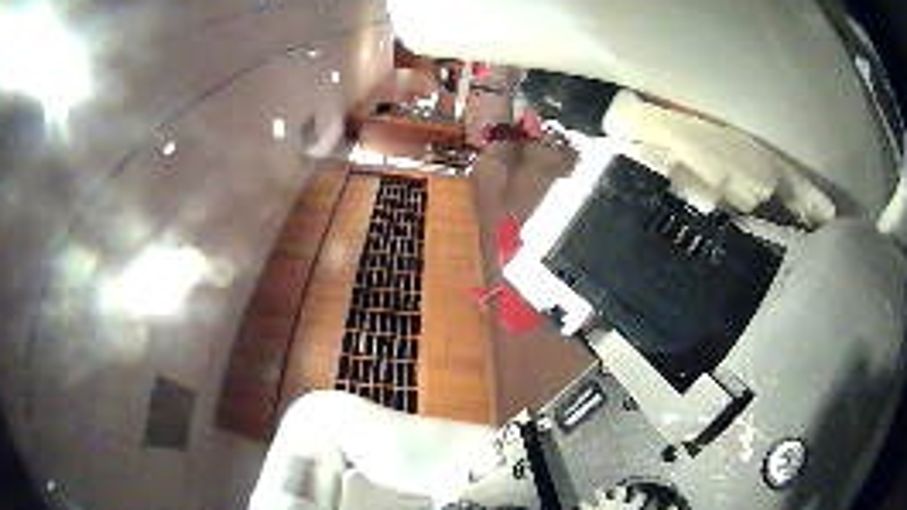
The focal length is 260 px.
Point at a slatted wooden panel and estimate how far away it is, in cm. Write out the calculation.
Position in the image: (385, 296)
Edges: (355, 291), (420, 295)
Apparent span = √((420 − 355)² + (295 − 291)²) = 65 px
True span ≈ 80.2 cm
Depth = focal length × true span / apparent span = 260 × 80.2 / 65 = 320.8 cm
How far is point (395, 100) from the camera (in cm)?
516.5
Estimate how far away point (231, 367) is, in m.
2.078
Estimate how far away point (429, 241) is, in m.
3.732
